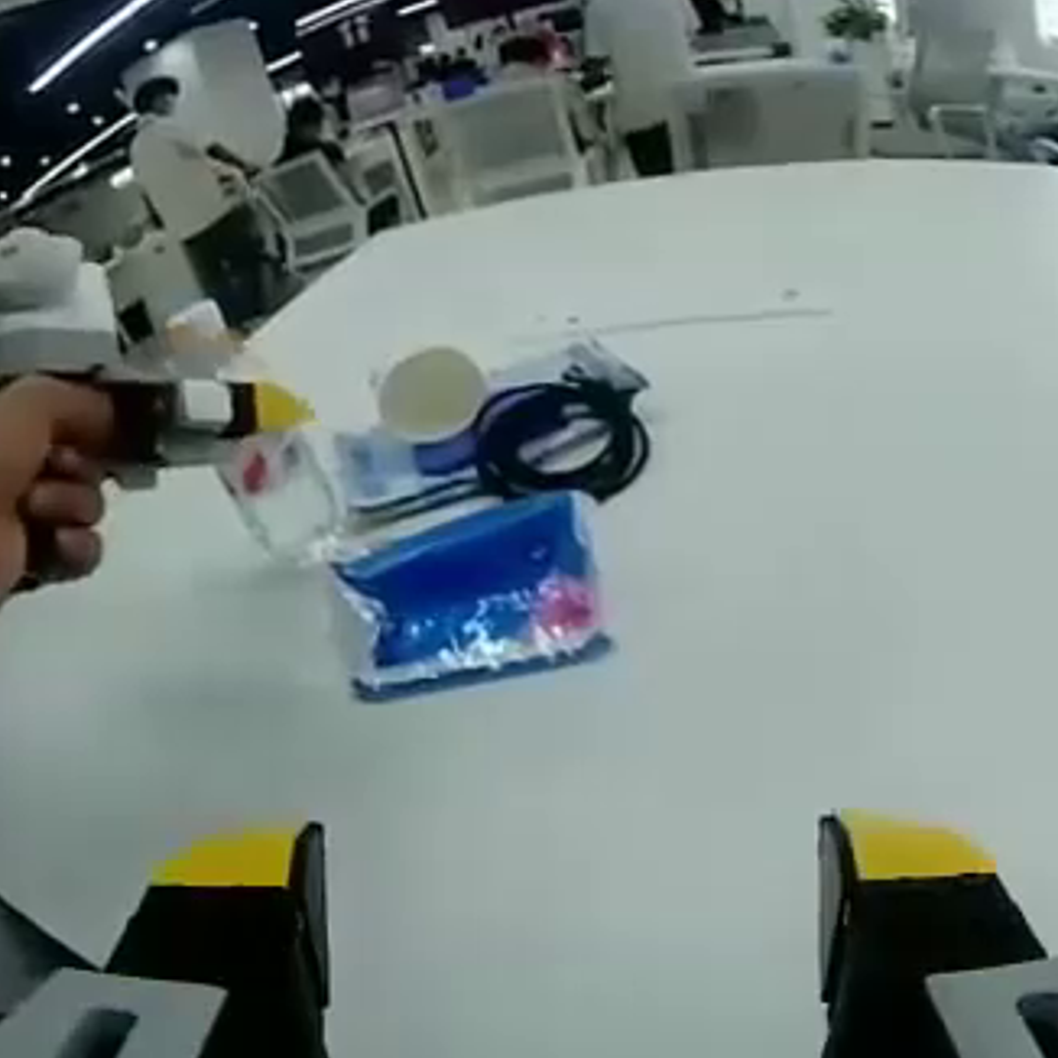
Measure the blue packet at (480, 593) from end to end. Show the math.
True span: about 12.7 cm
Edges: (354, 618), (596, 572)
Span in the image = sqrt((596 - 354)^2 + (618 - 572)^2) = 246 px
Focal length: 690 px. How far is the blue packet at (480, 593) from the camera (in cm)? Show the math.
Distance = focal length * true span / span in the image = 690 * 12.7 / 246 = 35.6 cm
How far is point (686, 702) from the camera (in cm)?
28.5
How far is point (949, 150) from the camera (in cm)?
204.0
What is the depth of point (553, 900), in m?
0.23
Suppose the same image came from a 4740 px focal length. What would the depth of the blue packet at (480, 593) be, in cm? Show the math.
Distance = focal length * true span / span in the image = 4740 * 12.7 / 246 = 244.7 cm
